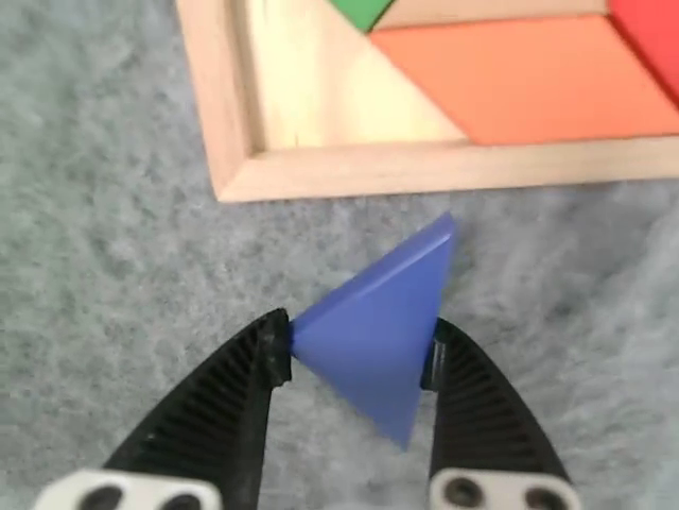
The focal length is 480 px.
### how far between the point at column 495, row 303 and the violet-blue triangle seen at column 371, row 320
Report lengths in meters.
0.058 m

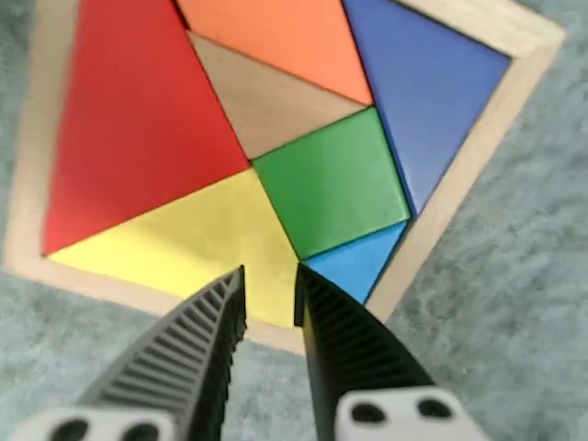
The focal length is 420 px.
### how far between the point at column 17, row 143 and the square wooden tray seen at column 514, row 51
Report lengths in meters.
0.130 m

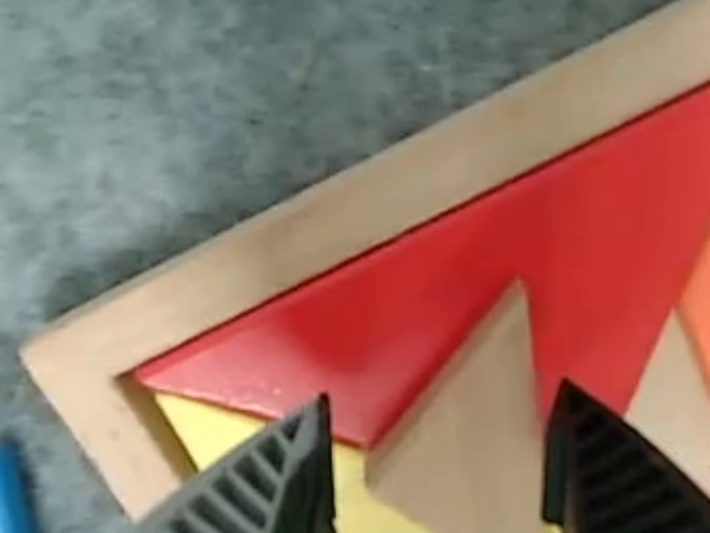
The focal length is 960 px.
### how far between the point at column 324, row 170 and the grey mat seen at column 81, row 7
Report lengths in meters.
0.035 m

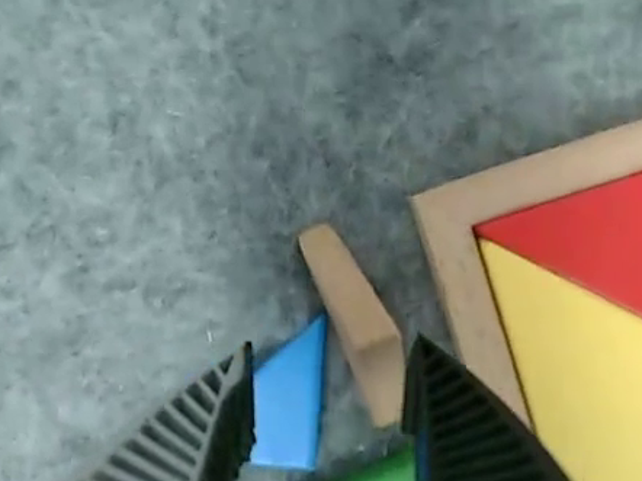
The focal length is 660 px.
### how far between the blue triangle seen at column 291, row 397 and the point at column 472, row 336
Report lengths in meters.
0.039 m

